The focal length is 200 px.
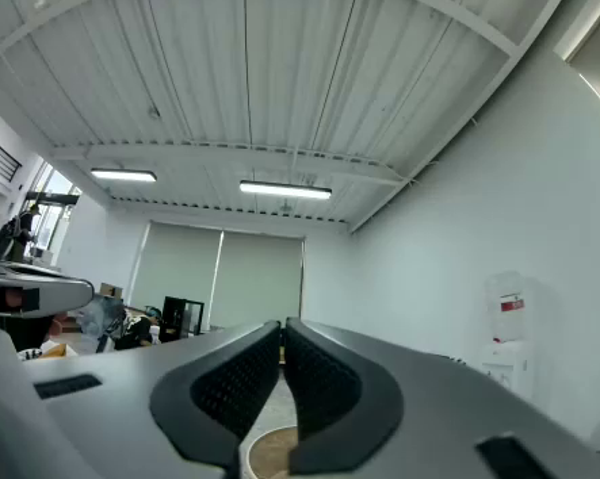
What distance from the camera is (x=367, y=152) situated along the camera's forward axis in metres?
2.28

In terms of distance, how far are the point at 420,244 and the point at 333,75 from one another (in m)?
2.07

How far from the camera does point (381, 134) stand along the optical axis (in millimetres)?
1995

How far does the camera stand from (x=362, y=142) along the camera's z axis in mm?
2140

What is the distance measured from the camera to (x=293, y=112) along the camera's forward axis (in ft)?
5.89

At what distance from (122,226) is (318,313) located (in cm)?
467.8

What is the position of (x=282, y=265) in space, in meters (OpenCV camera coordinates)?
(-0.349, 0.532, 4.077)

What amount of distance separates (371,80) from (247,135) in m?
1.43

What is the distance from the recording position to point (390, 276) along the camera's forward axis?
2897 mm

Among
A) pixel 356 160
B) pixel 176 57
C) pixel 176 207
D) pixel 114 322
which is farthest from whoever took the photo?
pixel 176 207

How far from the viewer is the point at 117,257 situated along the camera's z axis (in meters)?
3.56

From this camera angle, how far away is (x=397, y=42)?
104.9 cm

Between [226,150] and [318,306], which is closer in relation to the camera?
[226,150]

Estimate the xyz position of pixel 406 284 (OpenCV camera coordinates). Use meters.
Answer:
(1.385, 0.602, 2.505)

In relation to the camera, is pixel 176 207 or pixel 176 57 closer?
pixel 176 57

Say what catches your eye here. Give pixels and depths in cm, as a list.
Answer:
- table [278, 407]: 196.1 cm

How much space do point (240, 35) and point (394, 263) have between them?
3.13 metres

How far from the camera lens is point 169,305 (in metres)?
2.96
